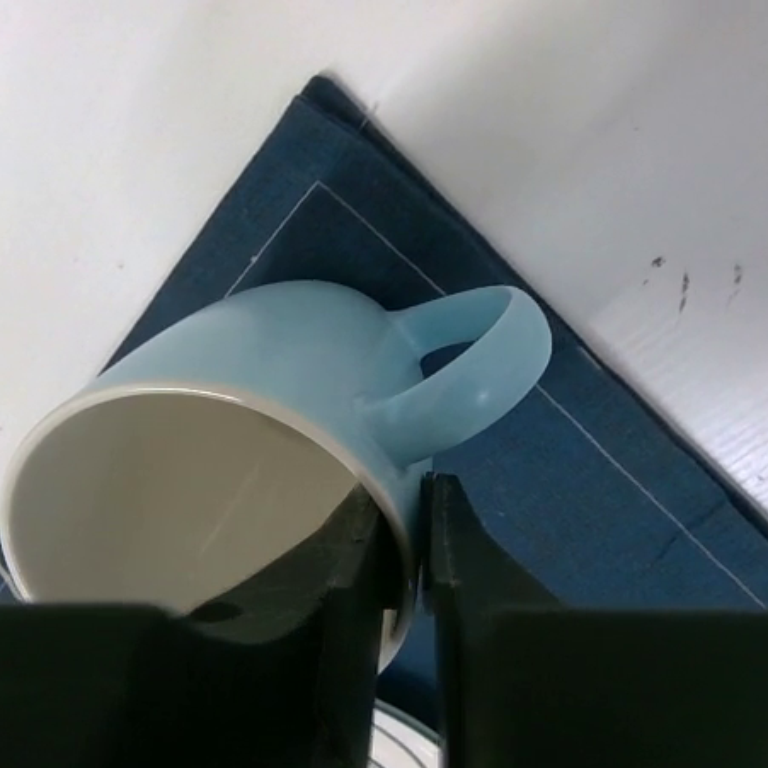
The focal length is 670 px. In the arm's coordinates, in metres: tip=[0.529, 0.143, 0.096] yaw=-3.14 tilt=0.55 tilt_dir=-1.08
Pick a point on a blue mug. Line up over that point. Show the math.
Blue mug: pixel (212, 450)
Where the gripper would land: (483, 380)
Gap right in the picture ≈ -0.062 m
Gap up in the picture ≈ -0.006 m
Picture right, in the arm's axes = (cos(yaw), sin(yaw)) = (cos(-3.14), sin(-3.14)) = (-1.000, -0.002)
Picture up, in the arm's axes = (-sin(yaw), cos(yaw)) = (0.002, -1.000)
Move = gap right · picture right + gap up · picture up = -0.062 · (-1.000, -0.002) + (-0.006) · (0.002, -1.000) = (0.062, 0.006) m
Goal = tip + move = (0.529, 0.143) + (0.062, 0.006) = (0.591, 0.149) m
Distance to move = √(0.062² + 0.006²) = 0.062 m
Lined up before moving (within 0.02 m)? 0.062 ≥ 0.02, so no
